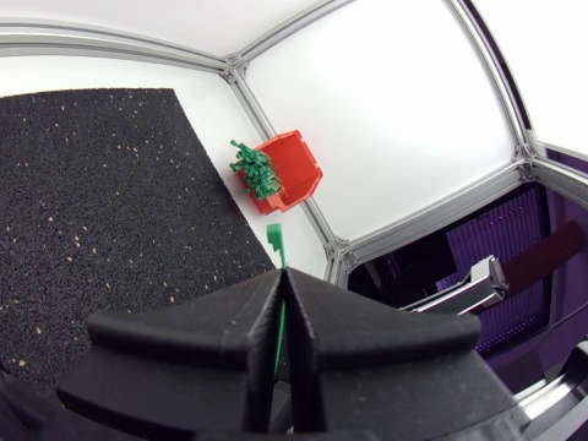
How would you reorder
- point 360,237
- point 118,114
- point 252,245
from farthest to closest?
point 360,237
point 252,245
point 118,114

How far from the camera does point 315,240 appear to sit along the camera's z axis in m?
0.87

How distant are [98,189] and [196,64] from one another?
488 mm

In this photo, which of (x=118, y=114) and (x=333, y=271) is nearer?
(x=118, y=114)

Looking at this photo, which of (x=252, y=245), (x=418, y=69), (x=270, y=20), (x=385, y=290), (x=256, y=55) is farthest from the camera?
(x=385, y=290)

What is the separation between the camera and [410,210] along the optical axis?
842 millimetres

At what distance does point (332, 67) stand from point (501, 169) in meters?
0.63

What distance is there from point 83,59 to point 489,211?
119.49 inches

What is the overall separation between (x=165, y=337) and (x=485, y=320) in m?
3.75

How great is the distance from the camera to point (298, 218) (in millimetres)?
815

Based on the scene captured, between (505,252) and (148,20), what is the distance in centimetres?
335.1

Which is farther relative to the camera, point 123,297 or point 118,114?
point 118,114

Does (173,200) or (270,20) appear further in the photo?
(270,20)

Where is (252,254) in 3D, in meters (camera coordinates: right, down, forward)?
(-0.074, 0.062, 0.501)

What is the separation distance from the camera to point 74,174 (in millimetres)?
231

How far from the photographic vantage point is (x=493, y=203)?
7.346 feet

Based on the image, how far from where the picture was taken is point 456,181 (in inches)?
30.49

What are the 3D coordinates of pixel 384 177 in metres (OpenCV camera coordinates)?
(0.279, -0.131, 0.821)

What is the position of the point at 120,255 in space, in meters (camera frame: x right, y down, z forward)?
(-0.187, 0.041, 0.259)

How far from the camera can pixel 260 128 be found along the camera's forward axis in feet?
2.67

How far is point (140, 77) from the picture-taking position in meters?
0.40

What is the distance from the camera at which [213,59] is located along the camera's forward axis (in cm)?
64.8

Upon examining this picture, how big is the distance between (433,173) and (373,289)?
0.89m
